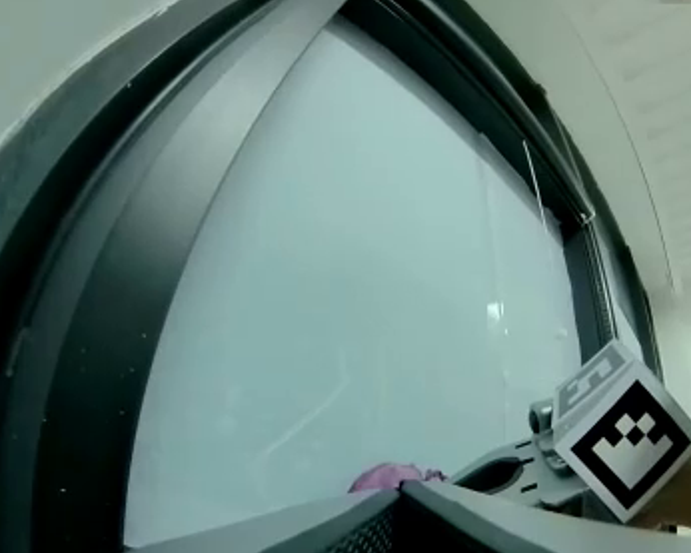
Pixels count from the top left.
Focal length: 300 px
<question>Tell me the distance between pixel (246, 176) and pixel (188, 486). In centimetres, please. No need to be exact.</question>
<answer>24</answer>
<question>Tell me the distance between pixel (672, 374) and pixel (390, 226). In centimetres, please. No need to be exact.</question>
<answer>329</answer>
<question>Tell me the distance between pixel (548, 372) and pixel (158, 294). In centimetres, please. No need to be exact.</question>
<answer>58</answer>
